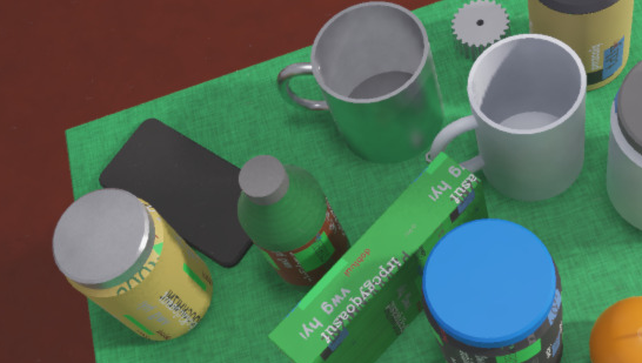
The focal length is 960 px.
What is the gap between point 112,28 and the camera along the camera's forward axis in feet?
6.20

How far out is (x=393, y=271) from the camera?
2.003 feet

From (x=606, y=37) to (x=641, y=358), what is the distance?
23.0 centimetres

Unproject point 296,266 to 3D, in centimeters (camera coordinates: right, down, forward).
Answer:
(-1.7, 5.9, 67.0)

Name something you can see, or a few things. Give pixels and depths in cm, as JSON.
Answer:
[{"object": "jar", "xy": [495, 308], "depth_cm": 53.9}, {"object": "mug", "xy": [525, 100], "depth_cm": 72.4}, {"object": "box", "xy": [378, 281], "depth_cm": 61.0}]

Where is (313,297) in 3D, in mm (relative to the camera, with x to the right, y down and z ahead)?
(-5, 75, 616)

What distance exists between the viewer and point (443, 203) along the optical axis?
0.62 metres

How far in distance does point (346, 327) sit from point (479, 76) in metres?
0.20

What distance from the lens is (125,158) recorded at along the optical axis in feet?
2.64

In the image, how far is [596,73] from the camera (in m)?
0.71

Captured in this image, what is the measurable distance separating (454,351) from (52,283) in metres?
1.23

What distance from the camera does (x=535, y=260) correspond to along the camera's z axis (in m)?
0.55

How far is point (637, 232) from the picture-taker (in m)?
0.68

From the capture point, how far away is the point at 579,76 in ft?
2.10
